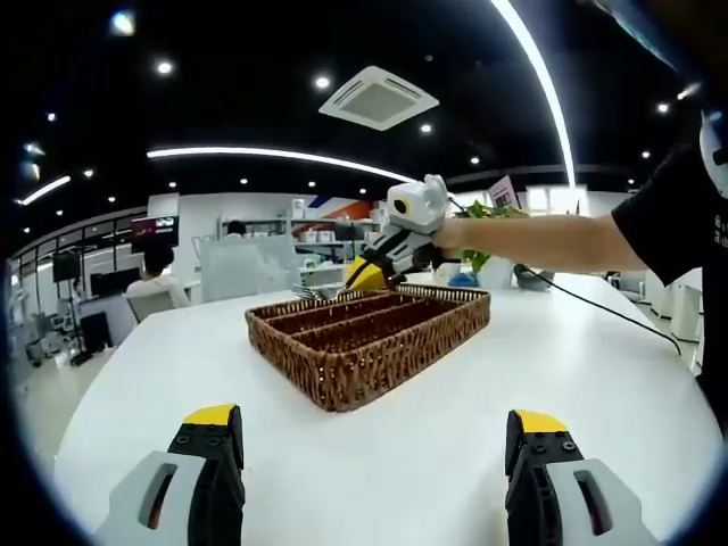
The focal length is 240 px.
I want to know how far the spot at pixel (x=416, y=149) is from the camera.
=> 322.8 cm
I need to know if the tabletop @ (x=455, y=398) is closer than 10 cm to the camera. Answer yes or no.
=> no
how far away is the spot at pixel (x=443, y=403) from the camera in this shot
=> 18.5 cm
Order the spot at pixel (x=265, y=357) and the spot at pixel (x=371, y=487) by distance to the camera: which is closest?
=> the spot at pixel (x=371, y=487)
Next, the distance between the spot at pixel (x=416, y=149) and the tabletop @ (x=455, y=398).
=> 389.3 cm
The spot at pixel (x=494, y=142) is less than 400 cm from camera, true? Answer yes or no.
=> yes
